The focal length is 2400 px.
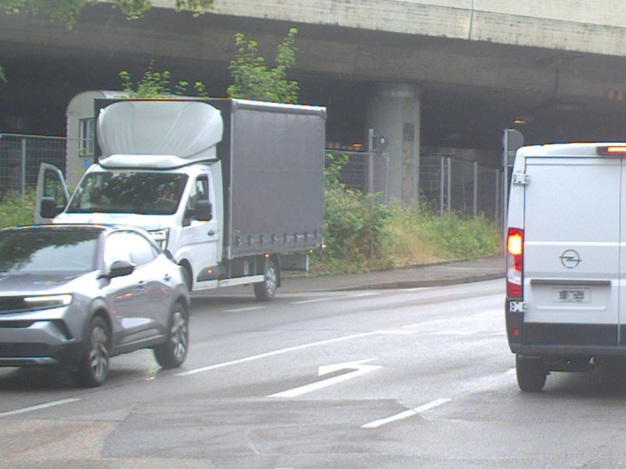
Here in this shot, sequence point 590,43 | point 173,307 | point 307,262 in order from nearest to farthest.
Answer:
point 173,307 → point 307,262 → point 590,43

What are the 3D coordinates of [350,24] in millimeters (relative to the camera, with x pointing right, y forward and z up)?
(955, 61381, 5322)

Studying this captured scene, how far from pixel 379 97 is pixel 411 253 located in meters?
24.0

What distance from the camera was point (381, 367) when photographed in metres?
25.1

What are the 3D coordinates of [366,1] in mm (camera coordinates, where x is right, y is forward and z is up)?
(1383, 61599, 5924)

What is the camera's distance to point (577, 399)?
2112 cm

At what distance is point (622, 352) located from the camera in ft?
67.0

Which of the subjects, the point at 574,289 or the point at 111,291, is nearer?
the point at 574,289

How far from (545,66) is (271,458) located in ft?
175

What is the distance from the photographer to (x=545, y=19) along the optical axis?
213 ft

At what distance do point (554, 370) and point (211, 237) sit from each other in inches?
605

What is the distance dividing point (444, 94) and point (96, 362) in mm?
49343

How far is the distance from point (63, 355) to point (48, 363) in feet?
0.53

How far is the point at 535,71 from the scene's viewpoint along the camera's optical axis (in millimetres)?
68243

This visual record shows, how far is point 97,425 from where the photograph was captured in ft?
60.9

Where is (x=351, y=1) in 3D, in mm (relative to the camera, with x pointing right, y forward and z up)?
(990, 61337, 5903)

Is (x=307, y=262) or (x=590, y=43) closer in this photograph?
(x=307, y=262)

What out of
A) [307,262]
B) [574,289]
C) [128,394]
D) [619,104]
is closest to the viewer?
[574,289]

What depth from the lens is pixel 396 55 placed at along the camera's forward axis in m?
65.5

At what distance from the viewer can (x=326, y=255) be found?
137 ft

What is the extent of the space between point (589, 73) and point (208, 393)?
48.6 m

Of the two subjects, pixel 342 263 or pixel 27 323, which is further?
pixel 342 263

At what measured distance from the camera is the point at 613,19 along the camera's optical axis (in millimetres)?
66356
